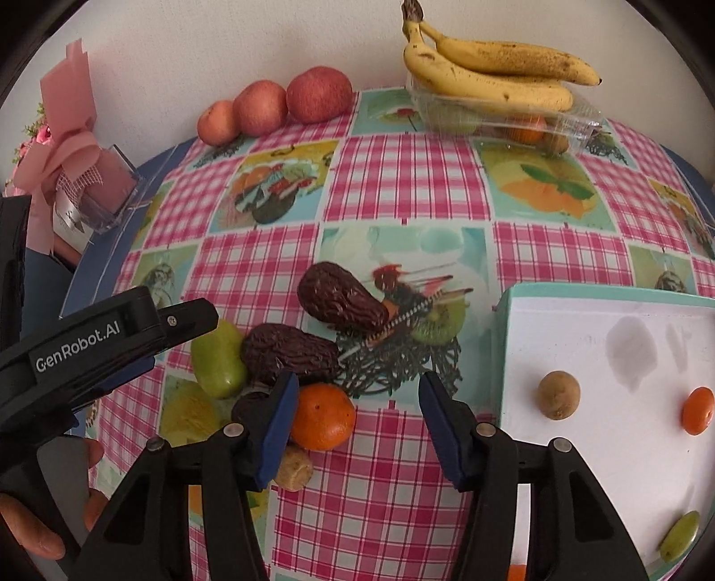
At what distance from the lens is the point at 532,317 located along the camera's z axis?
0.137 m

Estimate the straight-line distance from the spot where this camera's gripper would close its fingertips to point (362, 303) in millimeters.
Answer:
42

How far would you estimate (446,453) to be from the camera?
72 millimetres

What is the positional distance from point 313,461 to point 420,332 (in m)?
0.097

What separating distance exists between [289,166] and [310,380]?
0.200 metres

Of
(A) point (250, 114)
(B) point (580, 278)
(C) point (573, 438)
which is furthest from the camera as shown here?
(A) point (250, 114)

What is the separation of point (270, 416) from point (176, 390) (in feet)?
0.489

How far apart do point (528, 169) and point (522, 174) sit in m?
0.013

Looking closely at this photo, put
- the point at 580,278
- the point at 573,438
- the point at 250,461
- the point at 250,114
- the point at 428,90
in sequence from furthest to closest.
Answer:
1. the point at 250,114
2. the point at 428,90
3. the point at 580,278
4. the point at 573,438
5. the point at 250,461

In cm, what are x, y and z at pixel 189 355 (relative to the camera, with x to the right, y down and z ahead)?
(-13.0, 3.7, 18.3)

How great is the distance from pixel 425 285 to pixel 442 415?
9.6cm

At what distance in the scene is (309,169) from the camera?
0.225 meters

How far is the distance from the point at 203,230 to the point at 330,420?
0.710ft

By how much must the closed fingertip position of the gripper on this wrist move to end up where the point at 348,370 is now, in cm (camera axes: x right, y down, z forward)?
(-0.6, 0.0, 2.5)

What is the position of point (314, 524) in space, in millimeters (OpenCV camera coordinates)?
(-24, 126, 122)

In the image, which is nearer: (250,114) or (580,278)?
(580,278)

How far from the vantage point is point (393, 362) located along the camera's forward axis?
151mm

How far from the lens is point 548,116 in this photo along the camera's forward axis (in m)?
0.143

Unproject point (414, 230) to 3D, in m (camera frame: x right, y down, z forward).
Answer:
(0.039, -0.051, 0.176)

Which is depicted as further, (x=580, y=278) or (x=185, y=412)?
(x=185, y=412)

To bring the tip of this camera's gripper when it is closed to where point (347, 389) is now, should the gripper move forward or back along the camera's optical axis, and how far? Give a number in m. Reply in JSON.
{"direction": "forward", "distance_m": 0.021}

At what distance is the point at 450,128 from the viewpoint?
191 millimetres

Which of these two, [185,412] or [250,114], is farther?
[250,114]

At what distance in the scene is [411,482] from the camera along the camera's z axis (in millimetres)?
123

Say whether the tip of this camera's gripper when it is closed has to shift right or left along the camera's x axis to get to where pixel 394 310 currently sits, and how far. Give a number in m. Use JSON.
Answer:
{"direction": "right", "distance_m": 0.022}

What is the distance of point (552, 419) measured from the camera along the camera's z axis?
0.343 feet

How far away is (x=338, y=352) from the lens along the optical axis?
0.149 metres
